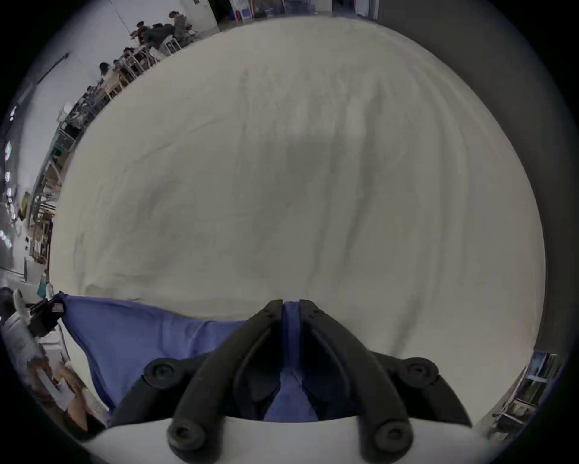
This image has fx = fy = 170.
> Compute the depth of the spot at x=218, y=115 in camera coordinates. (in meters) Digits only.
0.486
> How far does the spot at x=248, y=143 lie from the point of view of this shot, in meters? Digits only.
0.470
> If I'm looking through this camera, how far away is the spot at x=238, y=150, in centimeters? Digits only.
47.4
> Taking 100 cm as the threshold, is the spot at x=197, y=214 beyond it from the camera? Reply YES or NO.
NO.
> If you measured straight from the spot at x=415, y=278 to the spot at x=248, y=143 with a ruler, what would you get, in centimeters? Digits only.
64.0
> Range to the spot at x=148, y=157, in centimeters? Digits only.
49.6
